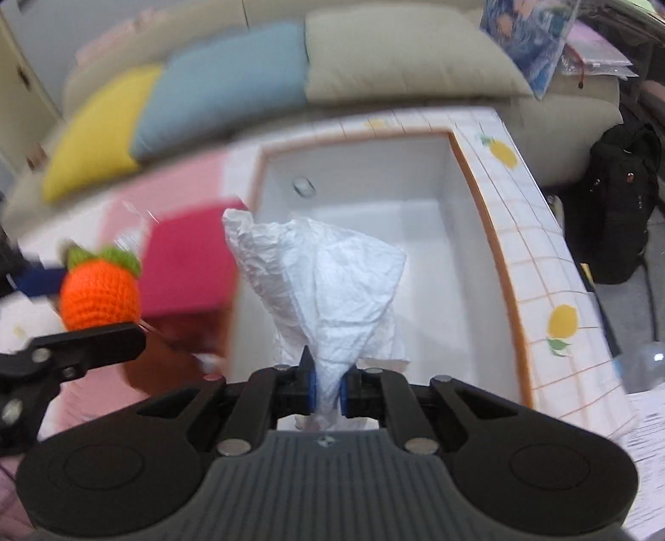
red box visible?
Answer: Yes.
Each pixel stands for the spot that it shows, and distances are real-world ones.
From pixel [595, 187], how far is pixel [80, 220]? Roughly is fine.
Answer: My estimate is 120 centimetres.
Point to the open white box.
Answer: [457, 247]
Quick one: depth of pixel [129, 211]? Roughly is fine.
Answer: Approximately 53 centimetres.
